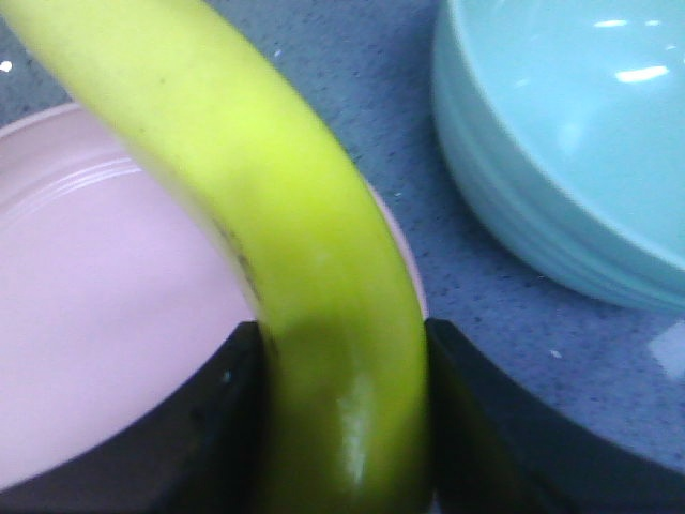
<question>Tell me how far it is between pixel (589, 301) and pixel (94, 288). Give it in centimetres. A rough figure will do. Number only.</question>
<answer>21</answer>
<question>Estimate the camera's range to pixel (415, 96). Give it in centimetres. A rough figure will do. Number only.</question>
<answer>27</answer>
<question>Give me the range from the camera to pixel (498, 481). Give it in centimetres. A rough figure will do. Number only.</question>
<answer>7</answer>
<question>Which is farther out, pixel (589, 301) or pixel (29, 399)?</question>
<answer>pixel (589, 301)</answer>
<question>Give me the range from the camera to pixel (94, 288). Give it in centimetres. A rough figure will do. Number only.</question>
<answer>20</answer>
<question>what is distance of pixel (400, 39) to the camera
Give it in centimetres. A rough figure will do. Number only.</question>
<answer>28</answer>
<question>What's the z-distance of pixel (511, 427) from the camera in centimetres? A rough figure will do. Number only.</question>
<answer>7</answer>
